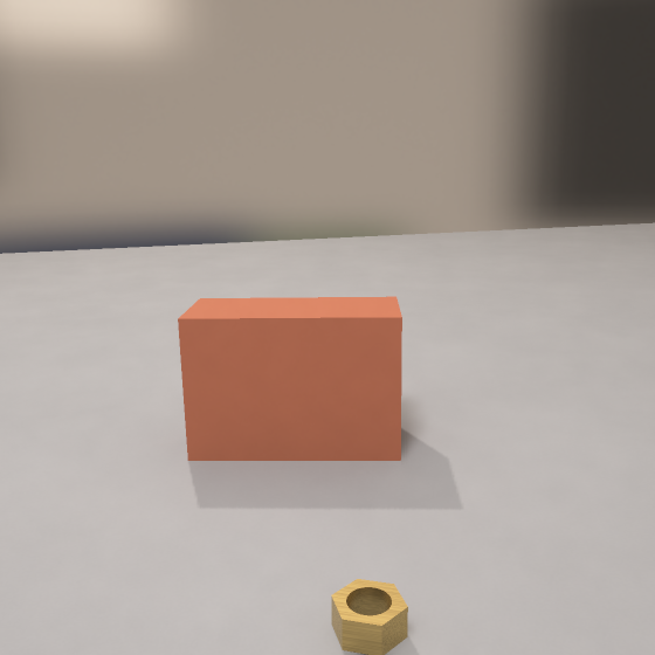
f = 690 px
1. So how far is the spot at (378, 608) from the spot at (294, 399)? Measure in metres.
about 0.097 metres
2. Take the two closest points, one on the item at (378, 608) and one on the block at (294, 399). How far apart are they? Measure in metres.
about 0.087 metres
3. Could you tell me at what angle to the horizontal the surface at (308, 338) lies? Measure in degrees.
about 90°
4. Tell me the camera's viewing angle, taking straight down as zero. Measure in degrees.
about 76°
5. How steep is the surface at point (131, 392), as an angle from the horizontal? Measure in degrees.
about 0°
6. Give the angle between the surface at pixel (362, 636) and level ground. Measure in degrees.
about 90°
